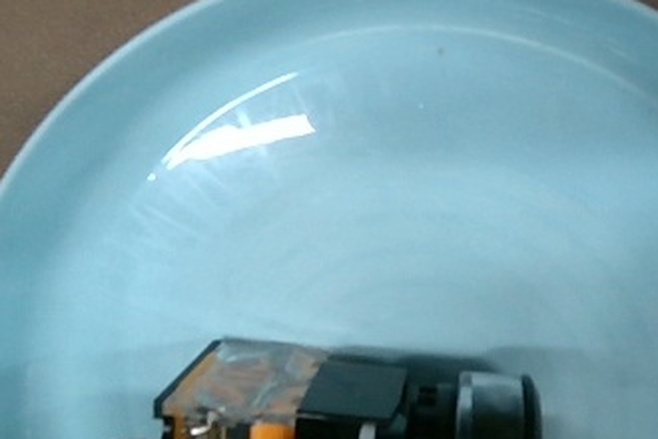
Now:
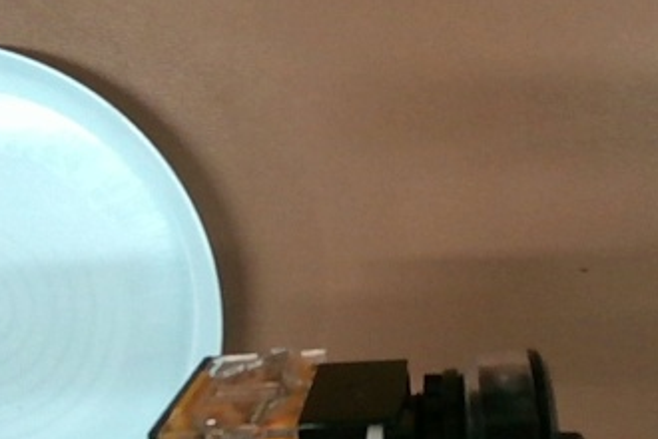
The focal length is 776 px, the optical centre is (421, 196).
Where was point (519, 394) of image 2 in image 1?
moved
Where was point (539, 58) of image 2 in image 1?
out of view
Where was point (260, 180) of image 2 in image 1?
out of view
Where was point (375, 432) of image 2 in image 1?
moved
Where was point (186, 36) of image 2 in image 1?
out of view
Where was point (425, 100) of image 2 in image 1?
out of view
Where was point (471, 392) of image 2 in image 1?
moved
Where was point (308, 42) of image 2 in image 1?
out of view
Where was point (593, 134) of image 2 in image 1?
out of view
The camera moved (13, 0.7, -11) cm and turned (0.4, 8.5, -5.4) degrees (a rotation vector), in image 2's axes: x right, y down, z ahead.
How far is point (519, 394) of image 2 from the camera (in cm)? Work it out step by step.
Same point in image 1: it moved, so can't triangulate
Depth ~ 13.2 cm
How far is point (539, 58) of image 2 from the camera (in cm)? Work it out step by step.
Same point in image 1: out of view, so can't triangulate
Depth ~ 27.5 cm
